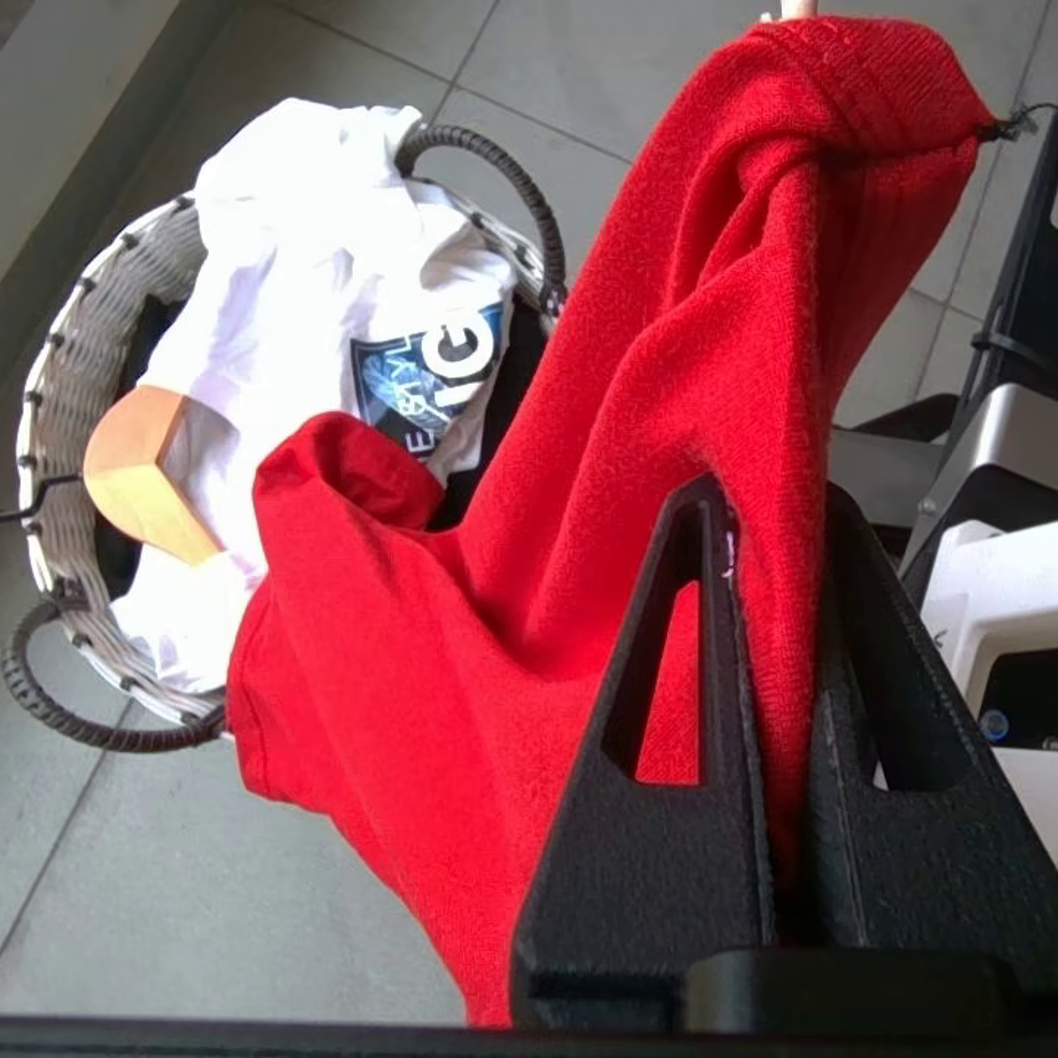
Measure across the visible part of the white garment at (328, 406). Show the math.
Physical span ~ 21.3 cm
Endpoints: (147, 366), (478, 440)
Span in the image = sqrt((478 - 147)**2 + (440 - 366)**2) = 339 px
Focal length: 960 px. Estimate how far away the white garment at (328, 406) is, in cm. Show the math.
Depth = focal length * physical span / span in the image = 960 * 21.3 / 339 = 60.3 cm
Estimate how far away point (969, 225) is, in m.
1.14
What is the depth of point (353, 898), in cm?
88.7
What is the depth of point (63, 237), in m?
0.92
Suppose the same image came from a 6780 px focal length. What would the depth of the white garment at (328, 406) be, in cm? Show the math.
Depth = focal length * physical span / span in the image = 6780 * 21.3 / 339 = 426.0 cm
